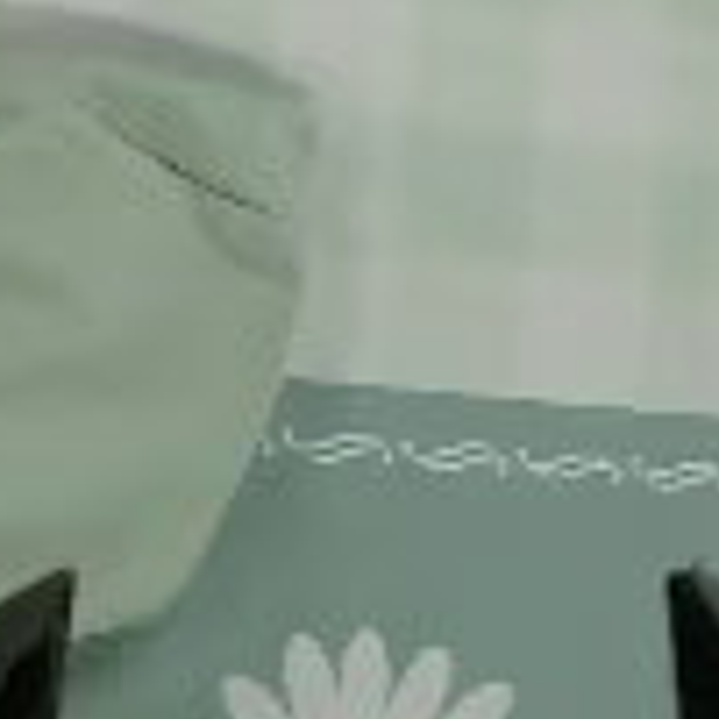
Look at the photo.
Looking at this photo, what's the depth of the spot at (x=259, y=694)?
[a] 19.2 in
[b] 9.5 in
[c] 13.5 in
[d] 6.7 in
[a]
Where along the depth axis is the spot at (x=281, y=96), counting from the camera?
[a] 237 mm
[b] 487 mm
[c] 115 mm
[b]
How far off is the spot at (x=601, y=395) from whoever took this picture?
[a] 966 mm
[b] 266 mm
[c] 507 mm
[c]
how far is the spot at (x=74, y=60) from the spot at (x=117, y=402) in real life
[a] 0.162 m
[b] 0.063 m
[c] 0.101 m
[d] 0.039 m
[c]
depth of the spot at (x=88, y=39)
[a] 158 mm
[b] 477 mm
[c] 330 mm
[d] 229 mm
[b]
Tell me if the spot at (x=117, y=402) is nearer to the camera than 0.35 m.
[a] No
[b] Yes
[a]
